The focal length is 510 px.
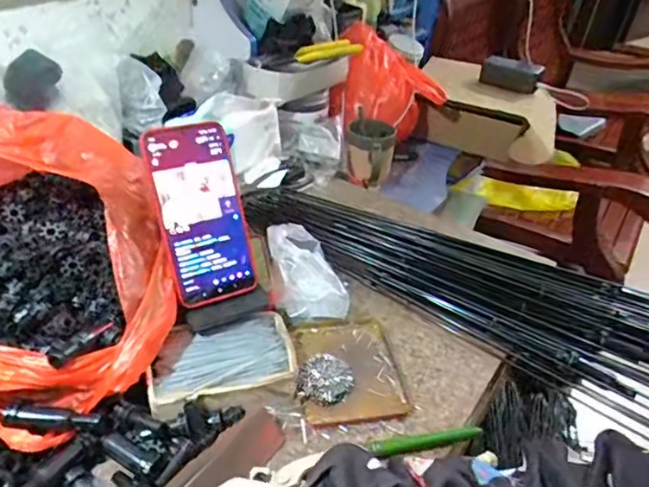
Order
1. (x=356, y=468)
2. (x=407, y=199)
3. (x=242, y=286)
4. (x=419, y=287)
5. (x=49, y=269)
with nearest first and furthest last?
(x=356, y=468)
(x=49, y=269)
(x=242, y=286)
(x=419, y=287)
(x=407, y=199)

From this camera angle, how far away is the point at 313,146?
2.674ft

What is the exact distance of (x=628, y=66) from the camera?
2.256m

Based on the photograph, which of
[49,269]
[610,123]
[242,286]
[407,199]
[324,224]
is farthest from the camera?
[610,123]

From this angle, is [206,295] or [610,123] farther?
[610,123]

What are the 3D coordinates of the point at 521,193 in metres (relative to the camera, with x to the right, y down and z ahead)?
(0.613, -0.154, 1.582)

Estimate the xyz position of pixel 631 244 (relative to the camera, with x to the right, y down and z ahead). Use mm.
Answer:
(970, 4, 1609)

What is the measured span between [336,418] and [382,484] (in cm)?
15.6

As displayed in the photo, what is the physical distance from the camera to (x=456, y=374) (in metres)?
0.509

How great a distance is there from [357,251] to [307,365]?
0.190 m

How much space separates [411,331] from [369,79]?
21.21 inches

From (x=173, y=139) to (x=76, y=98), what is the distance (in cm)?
25.5

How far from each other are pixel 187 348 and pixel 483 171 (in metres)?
1.115

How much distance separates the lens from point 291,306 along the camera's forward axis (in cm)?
53.0

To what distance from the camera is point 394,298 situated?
1.949 feet

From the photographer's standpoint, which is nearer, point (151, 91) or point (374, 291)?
point (374, 291)

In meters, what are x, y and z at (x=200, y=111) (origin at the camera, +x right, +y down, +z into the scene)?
(-0.170, -0.181, 0.700)

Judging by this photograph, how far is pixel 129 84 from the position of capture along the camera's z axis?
0.678 meters

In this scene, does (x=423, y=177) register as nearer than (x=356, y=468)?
No

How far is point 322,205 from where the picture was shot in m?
0.712

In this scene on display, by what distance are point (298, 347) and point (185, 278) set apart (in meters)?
0.138

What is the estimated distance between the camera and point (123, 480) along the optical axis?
389 mm

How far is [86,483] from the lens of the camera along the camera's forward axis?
1.267ft
